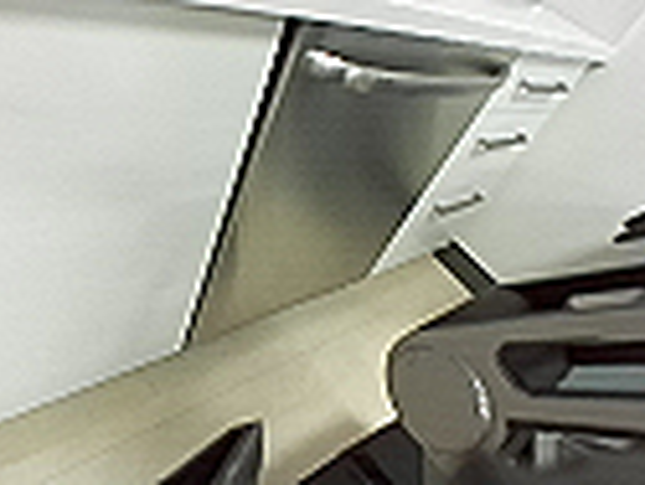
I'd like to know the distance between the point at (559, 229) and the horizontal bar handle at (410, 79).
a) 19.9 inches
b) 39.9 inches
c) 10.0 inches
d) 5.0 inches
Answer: b
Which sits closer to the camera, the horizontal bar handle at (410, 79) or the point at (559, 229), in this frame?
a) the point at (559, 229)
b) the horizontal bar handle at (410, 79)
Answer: b
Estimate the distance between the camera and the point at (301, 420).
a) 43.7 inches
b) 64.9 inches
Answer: a
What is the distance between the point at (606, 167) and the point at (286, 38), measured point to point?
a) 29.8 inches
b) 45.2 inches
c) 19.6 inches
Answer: b
